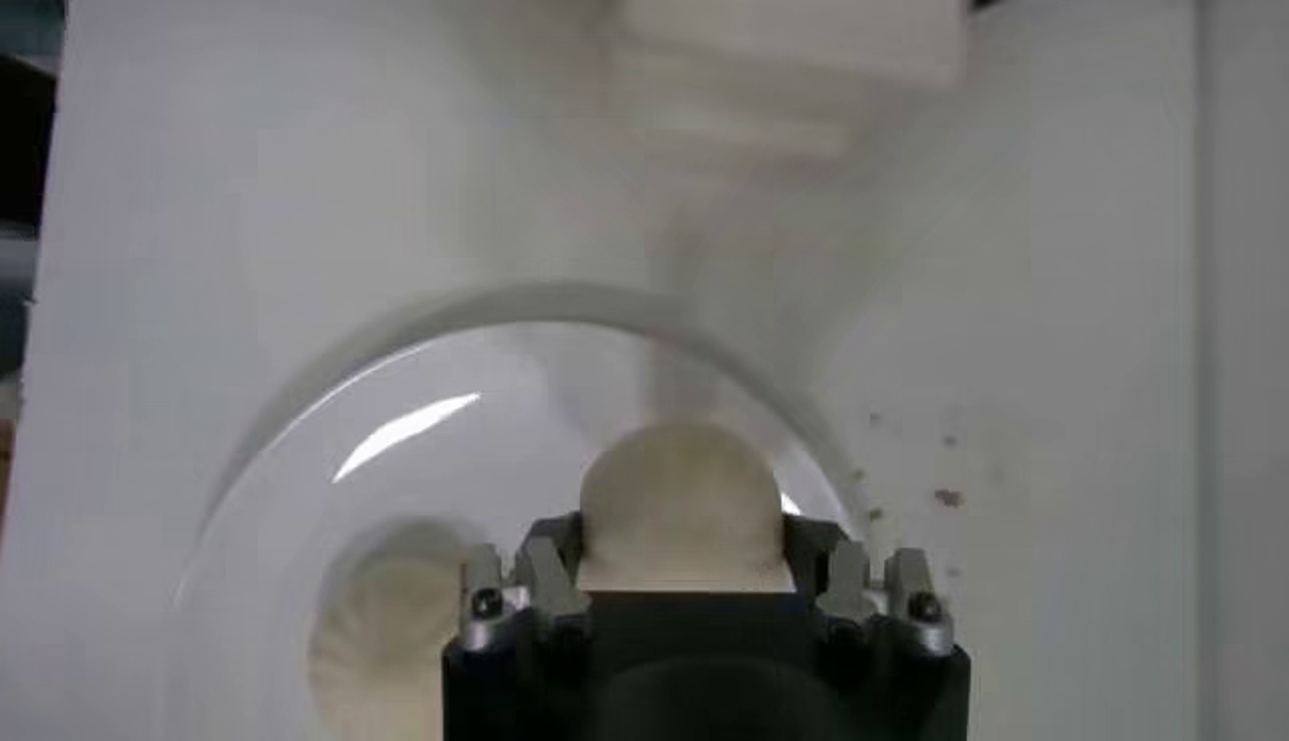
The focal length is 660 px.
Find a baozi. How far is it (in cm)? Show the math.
Pixel: (679, 504)
Edge pixels: (581, 506), (780, 506)
Apparent size = 780 − 581 = 199 px
Real size ≈ 6.8 cm
Distance from the camera = focal length × real size ÷ apparent size = 660 × 6.8 ÷ 199 = 22.6 cm
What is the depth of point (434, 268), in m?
0.329
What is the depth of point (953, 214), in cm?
36.6
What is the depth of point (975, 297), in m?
0.366
